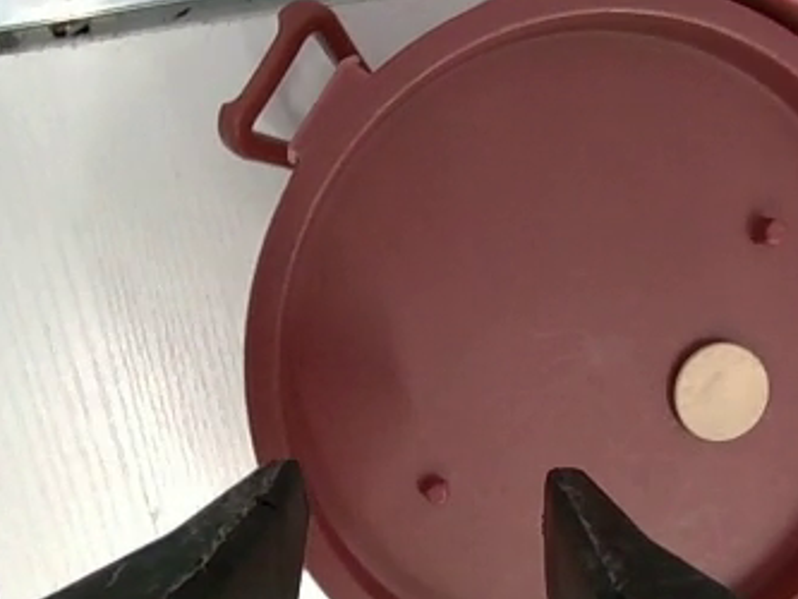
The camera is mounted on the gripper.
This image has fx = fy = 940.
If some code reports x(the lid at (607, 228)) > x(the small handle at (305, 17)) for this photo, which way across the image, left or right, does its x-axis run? right
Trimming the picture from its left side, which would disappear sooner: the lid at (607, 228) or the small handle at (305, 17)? the small handle
